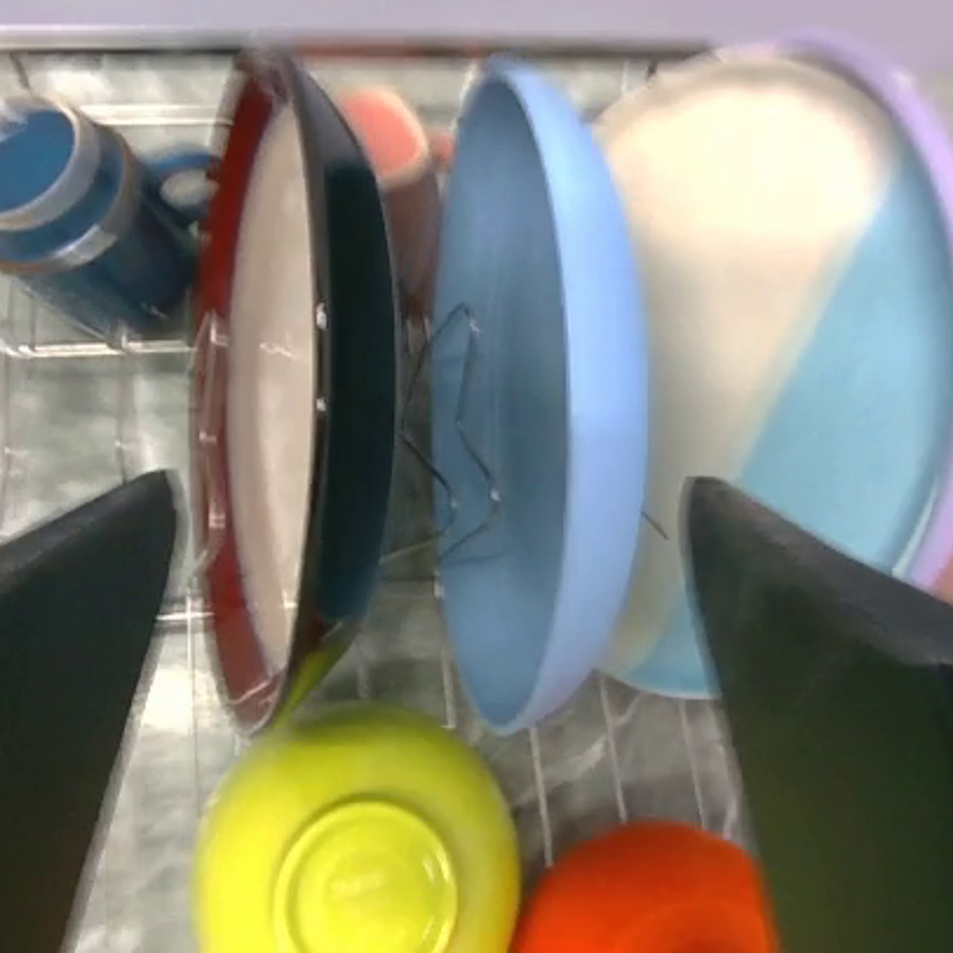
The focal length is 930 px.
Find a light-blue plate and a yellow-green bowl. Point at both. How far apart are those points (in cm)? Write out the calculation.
Light-blue plate: at (543, 341), depth: about 29.0 cm
Yellow-green bowl: at (360, 829), depth: about 26.8 cm
Difference across the image: about 15.4 cm
Depth difference = 29.0 - 26.8 = 2.2 cm
Distance = sqrt(difference across the image^2 + depth difference^2) = sqrt(15.4^2 + 2.2^2) = 15.6 cm
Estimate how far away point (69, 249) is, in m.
0.311
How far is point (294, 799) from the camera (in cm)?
27.8
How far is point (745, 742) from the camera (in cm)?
12.1
